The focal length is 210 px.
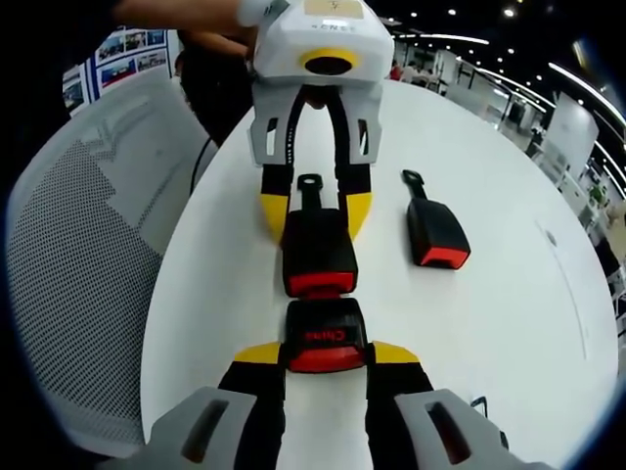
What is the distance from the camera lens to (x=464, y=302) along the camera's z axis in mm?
153

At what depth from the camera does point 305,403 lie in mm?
107

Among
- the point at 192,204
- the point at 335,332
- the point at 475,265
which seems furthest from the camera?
the point at 192,204

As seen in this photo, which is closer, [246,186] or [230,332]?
[230,332]

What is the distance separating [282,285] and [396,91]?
1.036 meters

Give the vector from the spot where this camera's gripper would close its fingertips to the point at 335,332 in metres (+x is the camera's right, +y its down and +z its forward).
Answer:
(0.005, -0.012, -0.017)

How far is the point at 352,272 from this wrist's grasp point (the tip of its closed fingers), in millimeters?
47

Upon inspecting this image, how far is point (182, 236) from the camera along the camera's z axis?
187 mm

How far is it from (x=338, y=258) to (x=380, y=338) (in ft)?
0.222

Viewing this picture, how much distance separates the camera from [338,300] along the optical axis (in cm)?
12.9

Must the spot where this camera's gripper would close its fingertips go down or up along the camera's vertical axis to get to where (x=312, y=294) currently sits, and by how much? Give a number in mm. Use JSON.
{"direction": "up", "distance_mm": 26}

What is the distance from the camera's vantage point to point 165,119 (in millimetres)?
212

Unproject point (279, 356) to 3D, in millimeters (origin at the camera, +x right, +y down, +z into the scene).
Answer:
(-19, 54, 86)

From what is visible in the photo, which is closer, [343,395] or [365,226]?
[343,395]

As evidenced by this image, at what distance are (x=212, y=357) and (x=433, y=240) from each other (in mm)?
198

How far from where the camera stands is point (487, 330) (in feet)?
0.438

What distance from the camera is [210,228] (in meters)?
0.195

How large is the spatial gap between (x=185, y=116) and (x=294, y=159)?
0.206 m

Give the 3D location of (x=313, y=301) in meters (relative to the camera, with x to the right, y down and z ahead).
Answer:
(-0.004, 0.037, 0.129)

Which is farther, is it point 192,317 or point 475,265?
point 475,265

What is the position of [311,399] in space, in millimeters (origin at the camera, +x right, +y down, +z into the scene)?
(-5, 105, 110)

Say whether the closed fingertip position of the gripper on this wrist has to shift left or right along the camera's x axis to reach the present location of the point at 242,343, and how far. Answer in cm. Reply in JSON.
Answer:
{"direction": "left", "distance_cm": 6.0}

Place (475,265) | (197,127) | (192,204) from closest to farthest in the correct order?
(475,265) → (192,204) → (197,127)

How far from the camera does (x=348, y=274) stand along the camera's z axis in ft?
0.446

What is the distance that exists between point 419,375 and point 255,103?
6.91 inches

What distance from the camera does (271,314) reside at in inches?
5.76

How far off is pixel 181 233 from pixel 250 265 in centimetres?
9.8
